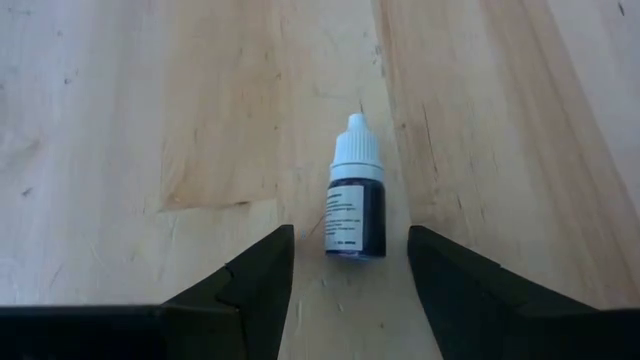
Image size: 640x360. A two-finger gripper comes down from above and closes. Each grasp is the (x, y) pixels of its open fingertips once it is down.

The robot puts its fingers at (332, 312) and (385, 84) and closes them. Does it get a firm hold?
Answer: Yes

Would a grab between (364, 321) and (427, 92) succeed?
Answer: No

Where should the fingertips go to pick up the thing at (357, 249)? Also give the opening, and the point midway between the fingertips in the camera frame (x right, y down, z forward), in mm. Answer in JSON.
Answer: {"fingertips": [[294, 185], [419, 188]], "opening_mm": 40, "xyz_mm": [11, 1, 104]}

